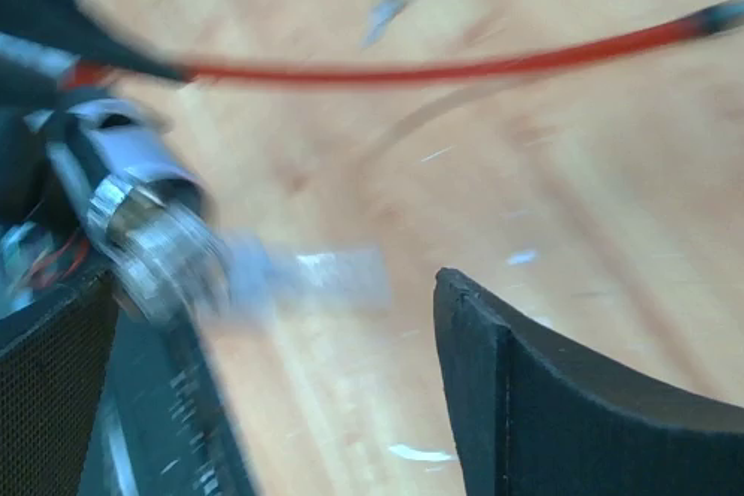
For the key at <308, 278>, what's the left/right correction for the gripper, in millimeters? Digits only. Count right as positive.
+10
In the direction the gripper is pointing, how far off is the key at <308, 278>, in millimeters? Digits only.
173
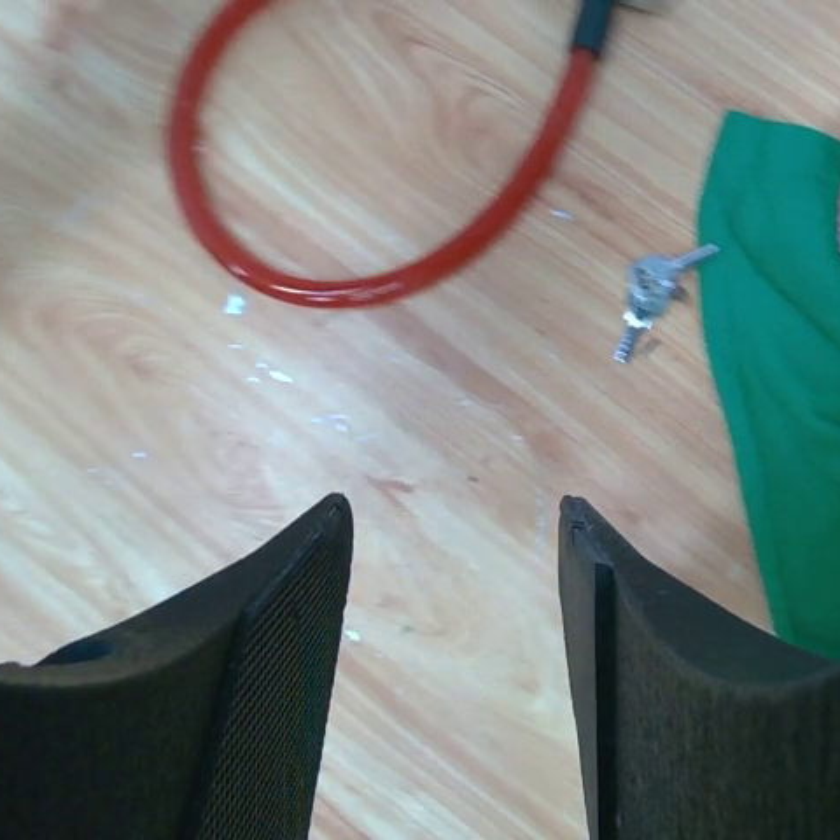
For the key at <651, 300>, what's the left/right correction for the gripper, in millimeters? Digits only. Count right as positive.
+81
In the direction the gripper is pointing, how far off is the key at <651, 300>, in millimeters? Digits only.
181
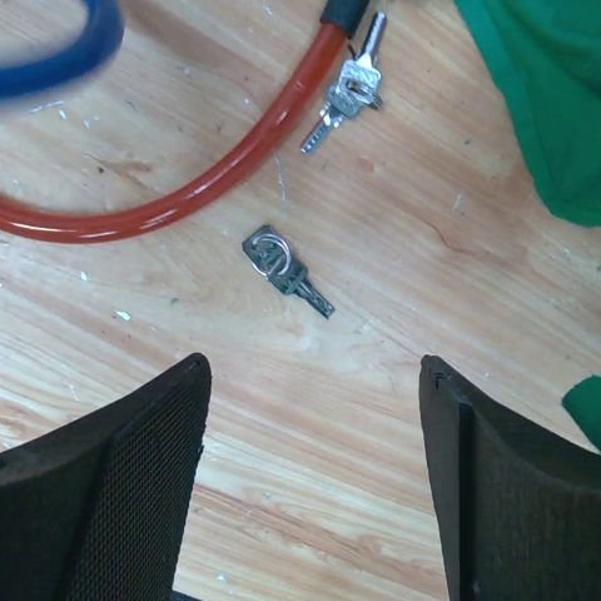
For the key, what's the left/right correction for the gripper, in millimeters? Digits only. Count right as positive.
-19
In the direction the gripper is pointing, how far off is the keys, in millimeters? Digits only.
153
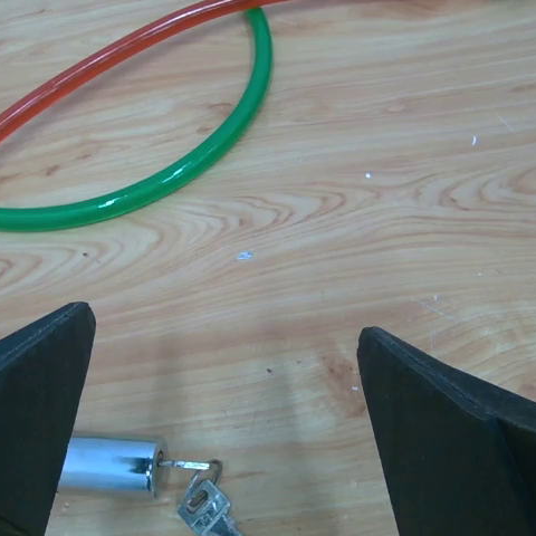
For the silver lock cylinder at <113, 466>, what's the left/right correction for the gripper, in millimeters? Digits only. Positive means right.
-40
